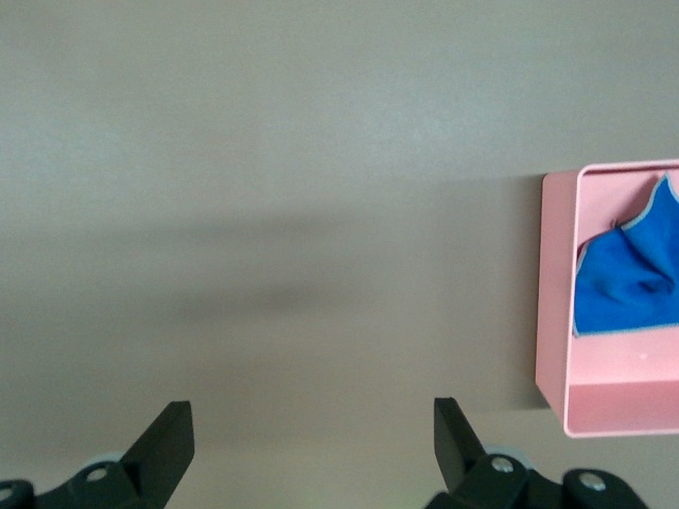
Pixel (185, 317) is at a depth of 578 mm.
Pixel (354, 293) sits 562 mm from the camera.
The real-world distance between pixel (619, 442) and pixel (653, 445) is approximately 50 mm.
